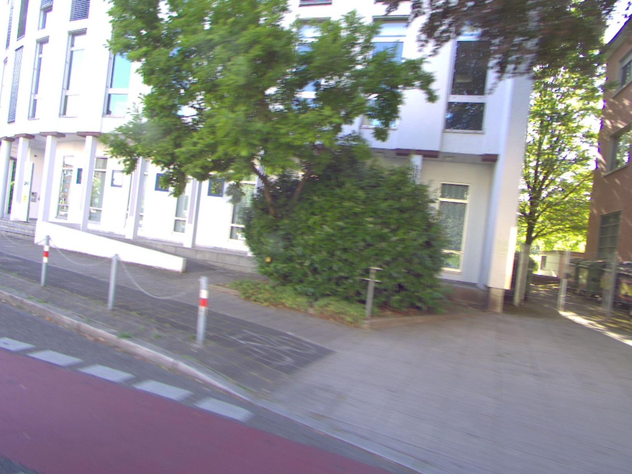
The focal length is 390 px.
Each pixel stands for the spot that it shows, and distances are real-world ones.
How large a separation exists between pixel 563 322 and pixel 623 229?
8080 mm

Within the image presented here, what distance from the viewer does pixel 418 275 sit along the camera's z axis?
7.72 m

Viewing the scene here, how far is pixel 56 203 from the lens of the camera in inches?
700

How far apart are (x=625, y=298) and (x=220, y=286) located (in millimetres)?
10391

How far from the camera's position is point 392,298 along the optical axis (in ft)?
24.9

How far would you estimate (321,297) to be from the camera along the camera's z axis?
7691mm

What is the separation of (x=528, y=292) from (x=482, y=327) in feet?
17.4

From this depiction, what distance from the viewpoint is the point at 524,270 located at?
11.0 metres

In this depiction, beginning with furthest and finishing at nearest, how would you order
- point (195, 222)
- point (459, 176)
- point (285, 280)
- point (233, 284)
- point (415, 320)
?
point (195, 222) → point (459, 176) → point (233, 284) → point (285, 280) → point (415, 320)

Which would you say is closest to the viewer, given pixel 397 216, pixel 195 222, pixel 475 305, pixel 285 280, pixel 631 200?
pixel 397 216

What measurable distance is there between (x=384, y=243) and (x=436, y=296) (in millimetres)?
1511

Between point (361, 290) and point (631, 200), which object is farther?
point (631, 200)

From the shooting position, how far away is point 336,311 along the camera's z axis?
7.18 metres

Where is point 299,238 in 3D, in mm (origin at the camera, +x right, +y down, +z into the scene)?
(-312, 39, 7567)

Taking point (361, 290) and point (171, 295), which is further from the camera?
point (171, 295)

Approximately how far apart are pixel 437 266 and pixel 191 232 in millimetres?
8714

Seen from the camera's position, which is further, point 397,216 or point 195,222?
point 195,222

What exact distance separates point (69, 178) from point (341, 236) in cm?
1577

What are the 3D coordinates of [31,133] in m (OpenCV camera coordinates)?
(-11.88, -4.16, 16.55)

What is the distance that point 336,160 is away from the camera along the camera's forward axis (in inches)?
333

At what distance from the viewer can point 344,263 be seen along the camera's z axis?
7243mm

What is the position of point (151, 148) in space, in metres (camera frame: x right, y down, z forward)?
(-3.12, -1.61, 7.51)

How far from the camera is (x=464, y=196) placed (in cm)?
1237
